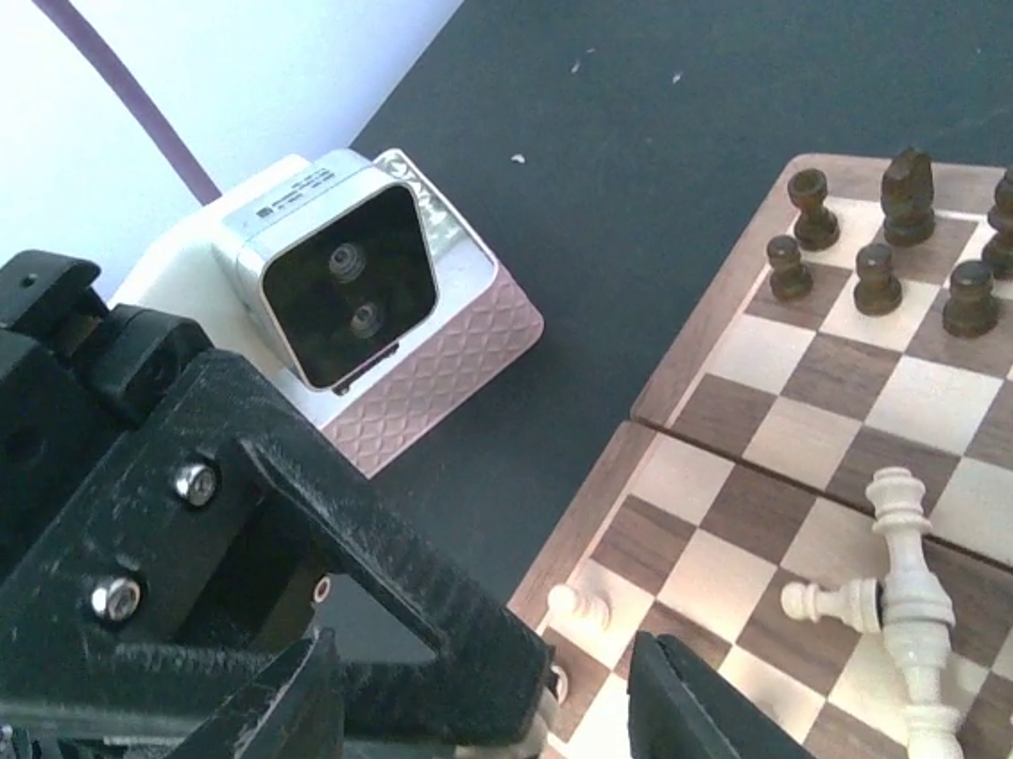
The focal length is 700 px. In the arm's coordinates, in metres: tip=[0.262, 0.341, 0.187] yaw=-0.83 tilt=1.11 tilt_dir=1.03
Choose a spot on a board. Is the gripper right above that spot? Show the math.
Board: at (817, 392)
Spot straight below the gripper: (505, 684)
Gap right in the image ≈ 0.052 m
Gap up in the image ≈ 0.127 m
Image right, in the arm's axes = (cos(yaw), sin(yaw)) = (cos(-0.83), sin(-0.83)) = (0.675, -0.738)
Image up, in the arm's axes = (-sin(yaw), cos(yaw)) = (0.738, 0.675)
Move = gap right · image right + gap up · image up = 0.052 · (0.675, -0.738) + 0.127 · (0.738, 0.675) = (0.129, 0.047) m
New position = tip + move = (0.262, 0.341) + (0.129, 0.047) = (0.391, 0.388) m
Distance to move = √(0.129² + 0.047²) = 0.137 m
Lined up (within 0.02 m)? 0.137 ≥ 0.02, so no
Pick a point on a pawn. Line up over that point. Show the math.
Pawn: at (876, 290)
Spot straight below the gripper: (505, 684)
Gap right in the image ≈ 0.081 m
Gap up in the image ≈ 0.155 m
Image right, in the arm's axes = (cos(yaw), sin(yaw)) = (cos(-0.83), sin(-0.83)) = (0.675, -0.738)
Image up, in the arm's axes = (-sin(yaw), cos(yaw)) = (0.738, 0.675)
Move = gap right · image right + gap up · image up = 0.081 · (0.675, -0.738) + 0.155 · (0.738, 0.675) = (0.169, 0.045) m
New position = tip + move = (0.262, 0.341) + (0.169, 0.045) = (0.431, 0.386) m
Distance to move = √(0.169² + 0.045²) = 0.175 m
Lined up before the move (within 0.02 m)? 0.175 ≥ 0.02, so no
